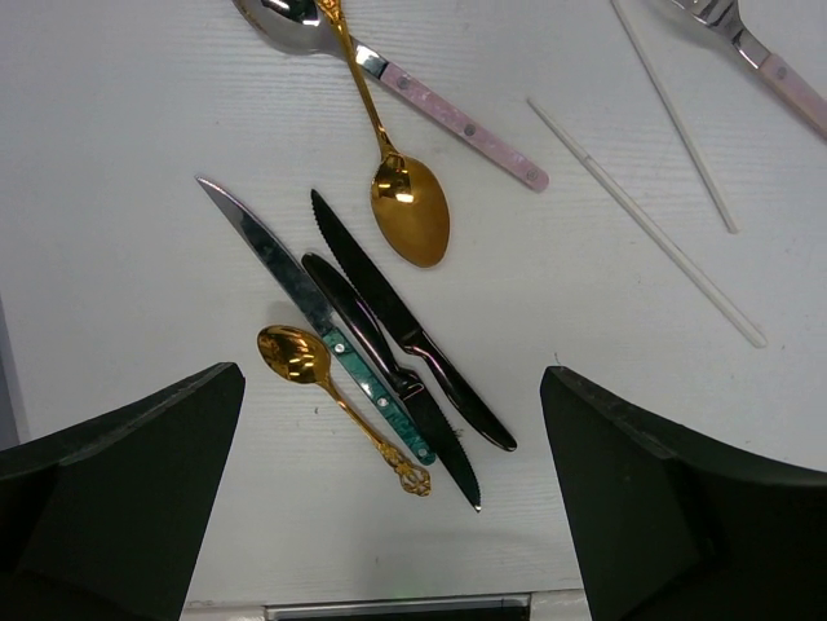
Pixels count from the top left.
Measured against the claw, the silver spoon located at (297, 29) lies left.
Comparing the teal-handled knife located at (265, 245) with the gold spoon located at (408, 201), the fingertips are nearer to the gold spoon.
The along-axis distance from the fingertips to the silver spoon located at (297, 29) works out to 0.205 meters.
